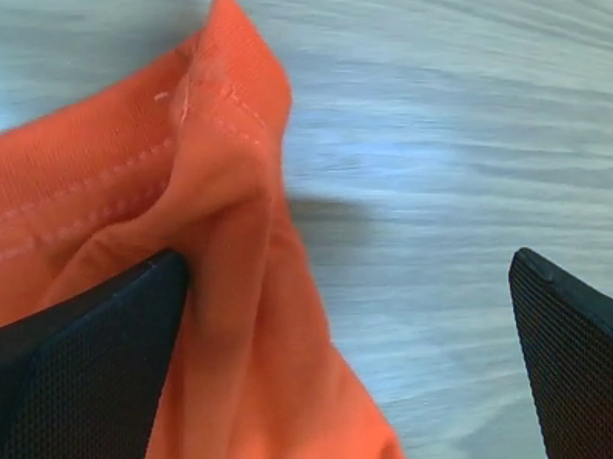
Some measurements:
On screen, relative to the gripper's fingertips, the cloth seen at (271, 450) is lower.
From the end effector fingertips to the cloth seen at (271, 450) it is 6 cm.
